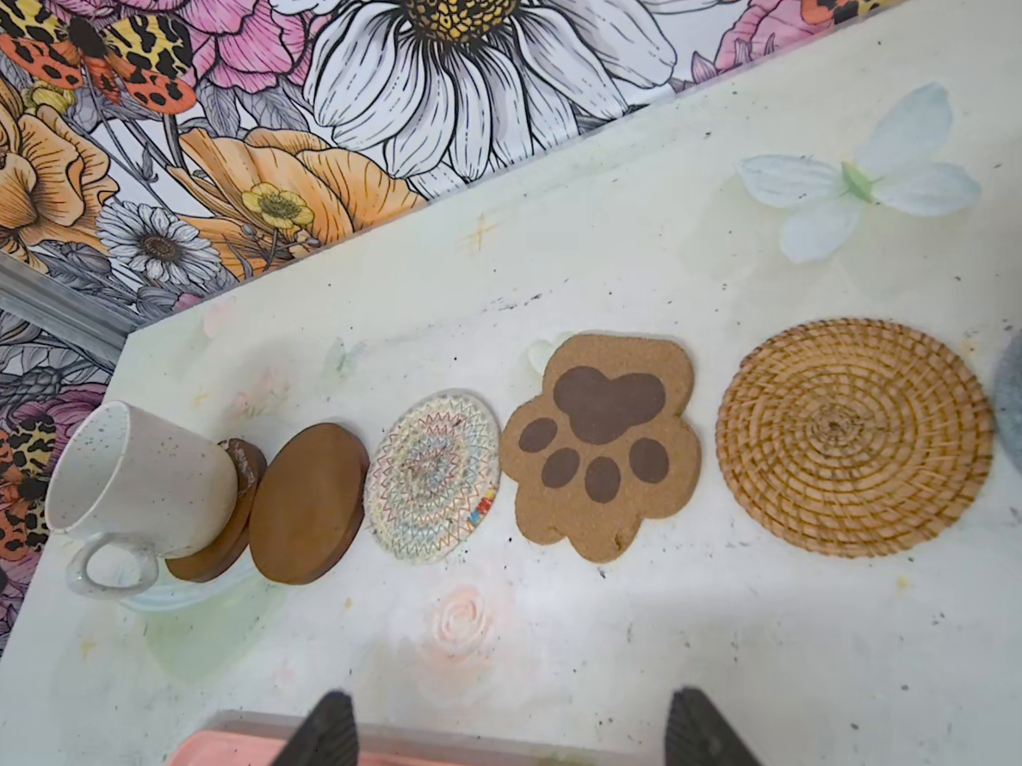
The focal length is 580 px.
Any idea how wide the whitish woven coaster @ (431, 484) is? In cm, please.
10.5 cm.
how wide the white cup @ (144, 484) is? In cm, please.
11.8 cm.
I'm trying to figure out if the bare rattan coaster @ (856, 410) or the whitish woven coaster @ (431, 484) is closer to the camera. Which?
The bare rattan coaster.
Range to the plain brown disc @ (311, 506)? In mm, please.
407 mm.
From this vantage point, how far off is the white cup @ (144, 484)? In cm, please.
38.6 cm.
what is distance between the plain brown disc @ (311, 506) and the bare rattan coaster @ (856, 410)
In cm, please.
33.6 cm.
